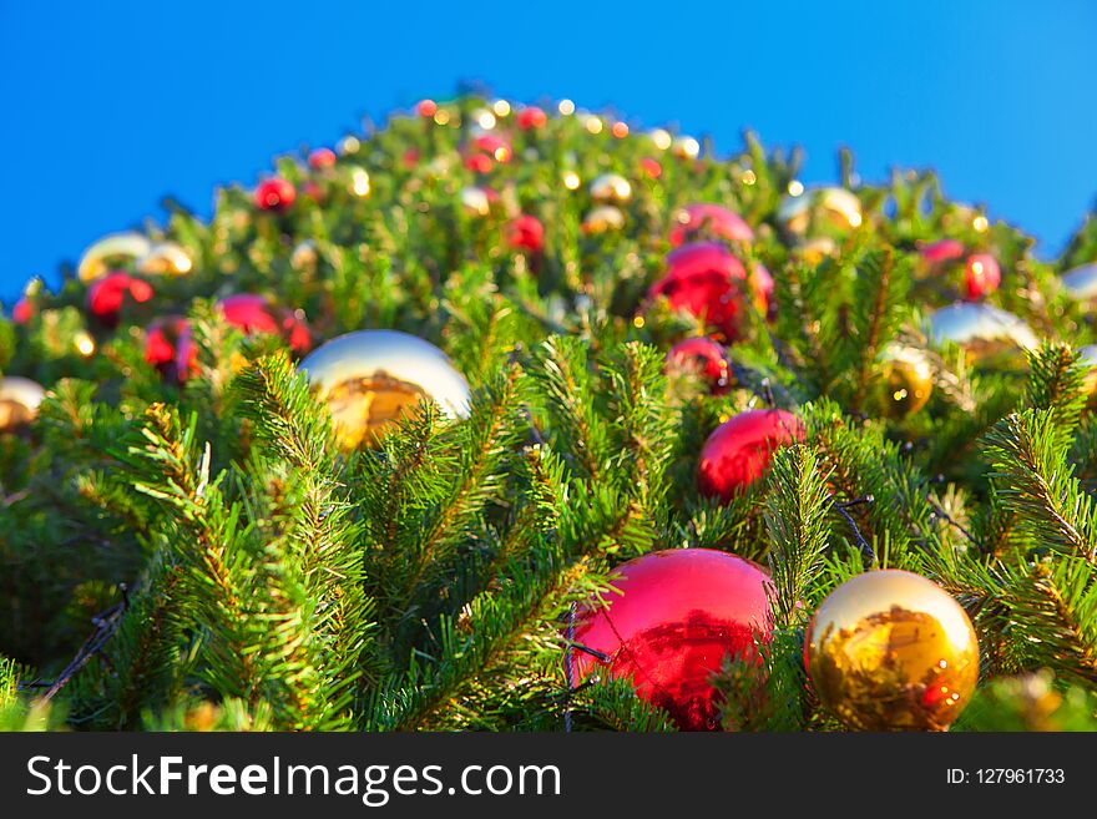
(1) how long is the gold christmas ball ornament seen at <382, 382>
Roughly is fine.
Solution: 14cm
(2) I'm curious how wide the shiny red bauble seen at <677, 628> is. Roughly is fine.
Solution: 15cm
(3) Quick one: depth of the gold christmas ball ornament seen at <382, 382>? Roughly is fine.
Solution: 121cm
(4) How distant is the shiny red bauble seen at <677, 628> from the gold christmas ball ornament seen at <382, 382>? Roughly is fine.
Solution: 42cm
